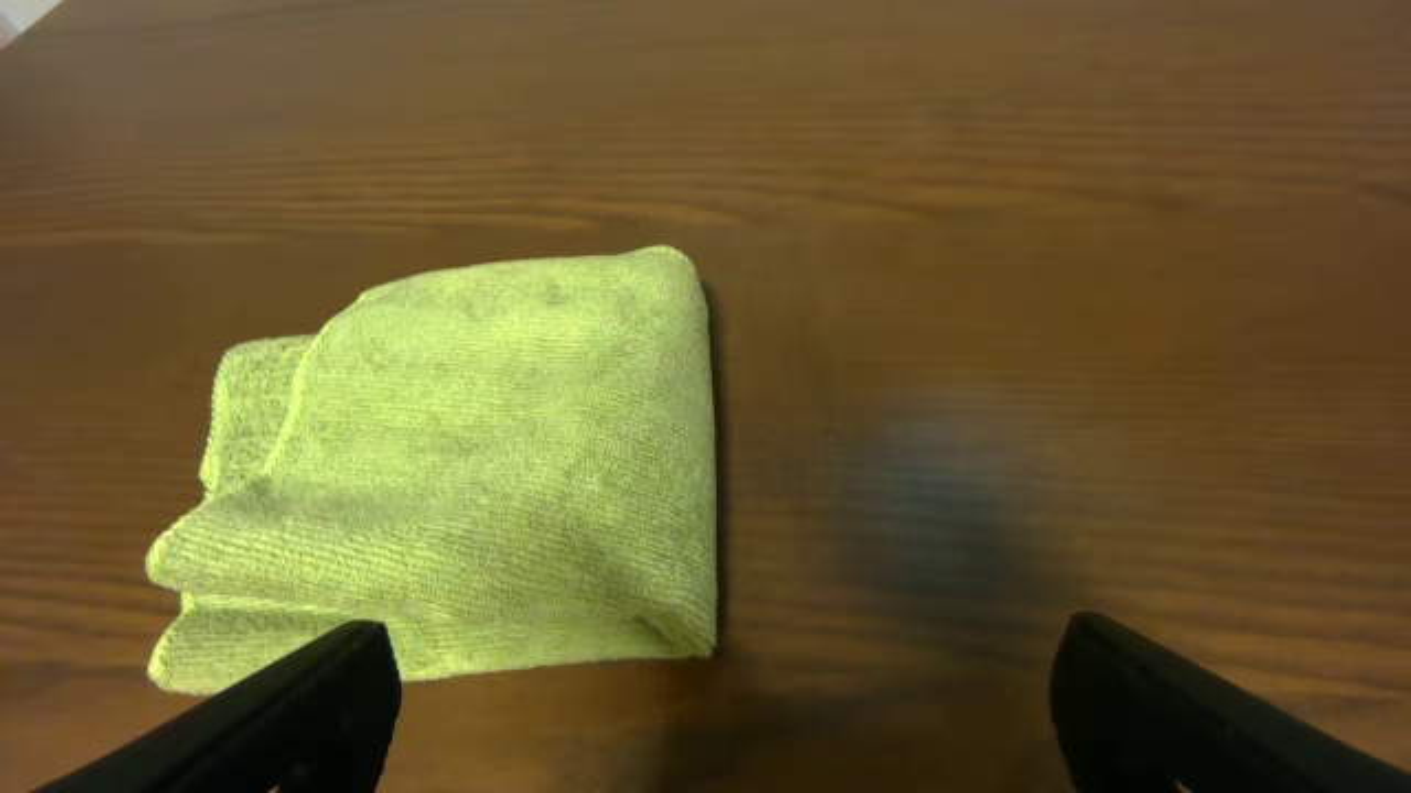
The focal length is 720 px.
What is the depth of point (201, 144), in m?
0.376
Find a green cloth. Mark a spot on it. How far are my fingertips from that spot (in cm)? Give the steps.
Where the fingertips would meet: pixel (705, 650), depth ≈ 9.5 cm
Green cloth: pixel (477, 476), depth ≈ 18.8 cm
Ahead = object depth - fingertip depth = 18.8 - 9.5 = 9.3 cm
Right of the fingertips ≈ -6.1 cm
Down from the fingertips ≈ -1.3 cm
Total distance = sqrt(ahead^2 + right^2 + down^2) = sqrt(9.3^2 + (-6.1)^2 + (-1.3)^2) = 11.2 cm
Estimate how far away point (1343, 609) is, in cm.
18.4
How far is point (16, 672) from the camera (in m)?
0.213
